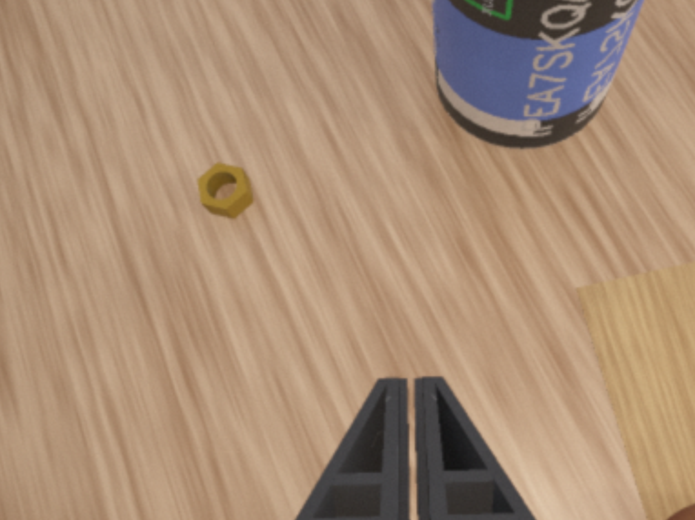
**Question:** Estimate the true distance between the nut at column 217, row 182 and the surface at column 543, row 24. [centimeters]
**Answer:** The distance is about 14.5cm.

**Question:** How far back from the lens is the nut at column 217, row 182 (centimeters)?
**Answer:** About 26.5cm from the camera.

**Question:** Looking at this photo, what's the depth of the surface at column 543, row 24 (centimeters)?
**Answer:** Its depth is about 18.2cm.

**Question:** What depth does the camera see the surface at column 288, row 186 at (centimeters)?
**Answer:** I'd estimate 26.4cm.

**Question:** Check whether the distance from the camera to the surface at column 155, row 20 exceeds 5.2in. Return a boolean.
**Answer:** True

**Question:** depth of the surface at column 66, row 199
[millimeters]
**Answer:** Looks like 279mm.

